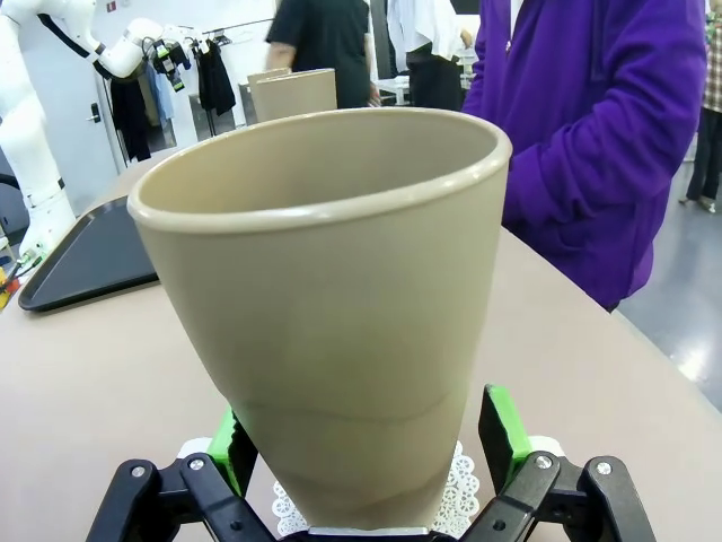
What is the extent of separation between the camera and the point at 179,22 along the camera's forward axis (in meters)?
3.168

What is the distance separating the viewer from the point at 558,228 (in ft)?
1.583

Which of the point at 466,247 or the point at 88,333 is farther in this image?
the point at 88,333

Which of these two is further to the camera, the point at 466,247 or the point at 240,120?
the point at 240,120

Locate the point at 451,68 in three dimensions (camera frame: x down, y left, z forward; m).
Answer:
(-1.218, -0.507, 2.086)

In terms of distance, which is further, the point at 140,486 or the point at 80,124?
the point at 80,124

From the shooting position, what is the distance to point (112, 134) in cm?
326.8

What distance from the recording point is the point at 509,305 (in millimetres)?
283

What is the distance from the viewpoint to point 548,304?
278mm

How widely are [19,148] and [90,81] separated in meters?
3.444

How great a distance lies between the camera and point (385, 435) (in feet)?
0.277

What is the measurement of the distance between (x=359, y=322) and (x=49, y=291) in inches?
19.52

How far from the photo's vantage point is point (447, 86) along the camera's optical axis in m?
2.132

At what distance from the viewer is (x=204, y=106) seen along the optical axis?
11.289 ft

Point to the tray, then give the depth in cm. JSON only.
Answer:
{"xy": [85, 258], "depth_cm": 45.9}

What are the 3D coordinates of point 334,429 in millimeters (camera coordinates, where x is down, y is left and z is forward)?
(31, 6, 81)

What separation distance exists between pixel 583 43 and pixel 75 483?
0.643 meters

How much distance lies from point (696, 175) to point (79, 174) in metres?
5.590
